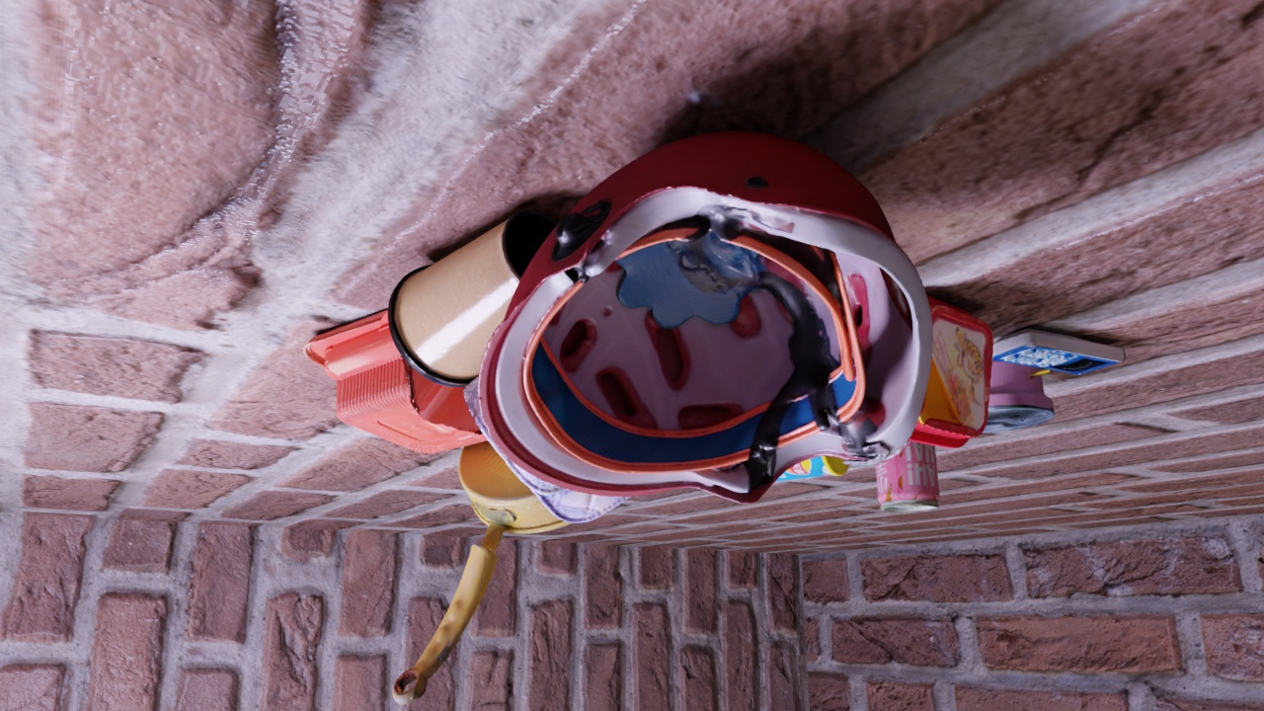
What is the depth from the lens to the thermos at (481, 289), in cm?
61.5
